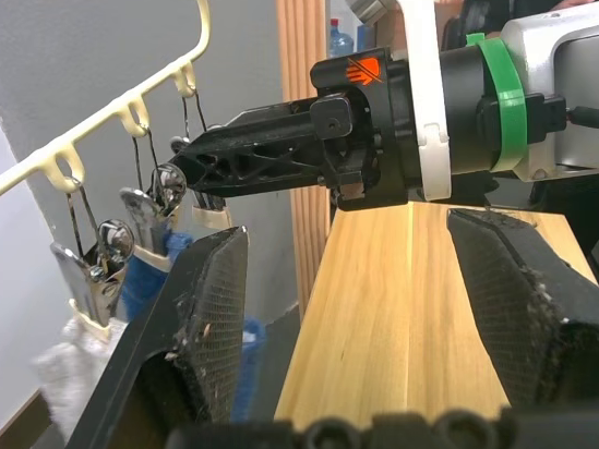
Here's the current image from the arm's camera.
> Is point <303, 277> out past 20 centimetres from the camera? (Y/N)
Y
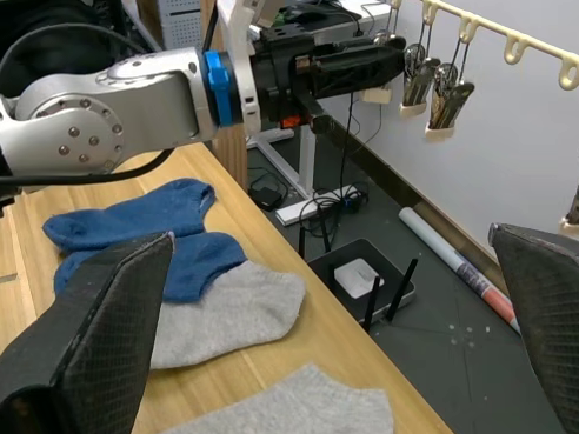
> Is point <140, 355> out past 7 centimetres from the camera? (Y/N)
Y
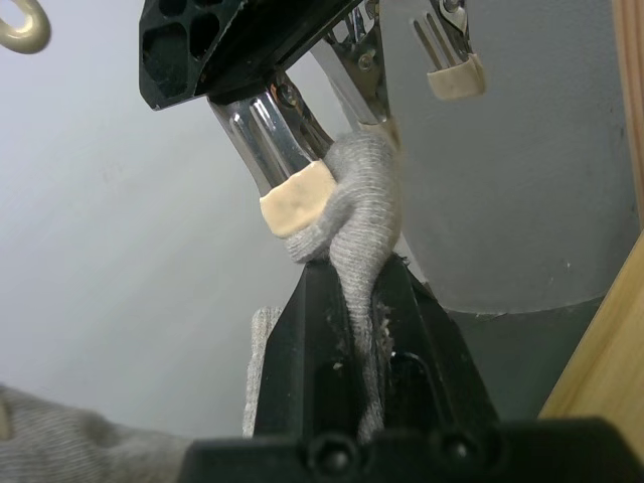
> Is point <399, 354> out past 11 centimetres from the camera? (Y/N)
N
